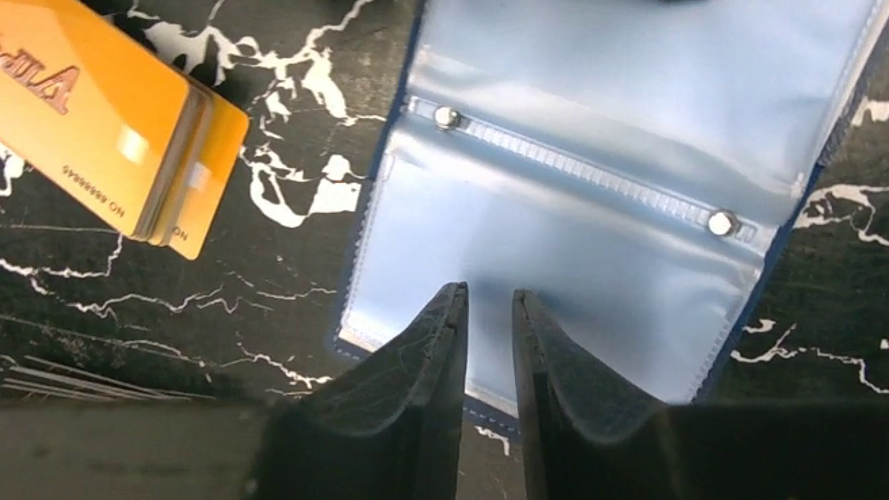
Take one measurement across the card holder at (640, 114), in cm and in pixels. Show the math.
True size ≈ 10.4 cm
Edges: (424, 11), (799, 204)
Apparent size = √((799 - 424)² + (204 - 11)²) = 422 px
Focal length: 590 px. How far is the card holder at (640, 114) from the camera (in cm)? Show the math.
Distance = focal length · true size / apparent size = 590 · 10.4 / 422 = 14.5 cm
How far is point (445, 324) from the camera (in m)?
0.113
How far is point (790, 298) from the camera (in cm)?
14.2
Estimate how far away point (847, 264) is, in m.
0.137
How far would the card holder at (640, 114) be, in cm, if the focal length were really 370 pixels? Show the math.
Distance = focal length · true size / apparent size = 370 · 10.4 / 422 = 9.1 cm
